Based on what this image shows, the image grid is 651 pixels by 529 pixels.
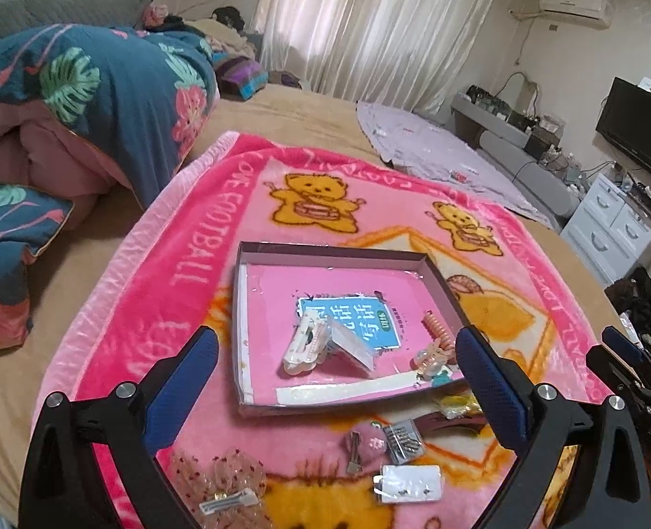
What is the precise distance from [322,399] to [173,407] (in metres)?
0.24

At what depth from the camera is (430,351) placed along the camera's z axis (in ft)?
1.08

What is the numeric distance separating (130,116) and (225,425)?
39.6cm

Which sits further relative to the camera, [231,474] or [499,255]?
[499,255]

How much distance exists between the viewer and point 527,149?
188.6 cm

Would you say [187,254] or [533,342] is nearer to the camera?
[187,254]

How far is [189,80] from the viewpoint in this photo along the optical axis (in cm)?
41.6

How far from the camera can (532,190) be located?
163.0cm

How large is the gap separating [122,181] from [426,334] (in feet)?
1.67

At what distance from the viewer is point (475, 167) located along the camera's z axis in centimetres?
113.9

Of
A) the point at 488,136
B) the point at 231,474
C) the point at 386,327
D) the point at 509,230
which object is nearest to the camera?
the point at 231,474

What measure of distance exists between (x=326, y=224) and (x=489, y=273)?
1.172ft

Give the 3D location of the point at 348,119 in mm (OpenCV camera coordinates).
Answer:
(97, -632, 1163)

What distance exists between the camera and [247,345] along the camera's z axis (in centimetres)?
31.2

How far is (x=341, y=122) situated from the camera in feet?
3.59

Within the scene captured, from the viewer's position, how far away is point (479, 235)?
2.158ft

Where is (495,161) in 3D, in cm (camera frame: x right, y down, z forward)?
(138.7, -83.2, 198.8)

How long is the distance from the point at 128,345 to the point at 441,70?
10.186 feet

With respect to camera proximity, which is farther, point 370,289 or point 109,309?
point 370,289

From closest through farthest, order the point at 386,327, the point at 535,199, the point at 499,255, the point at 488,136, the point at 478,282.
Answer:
the point at 386,327
the point at 478,282
the point at 499,255
the point at 535,199
the point at 488,136

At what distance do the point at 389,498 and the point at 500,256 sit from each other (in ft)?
1.93

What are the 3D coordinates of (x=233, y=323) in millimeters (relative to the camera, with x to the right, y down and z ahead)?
(-96, 62, 291)

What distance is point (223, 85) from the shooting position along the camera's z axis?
39.31 inches
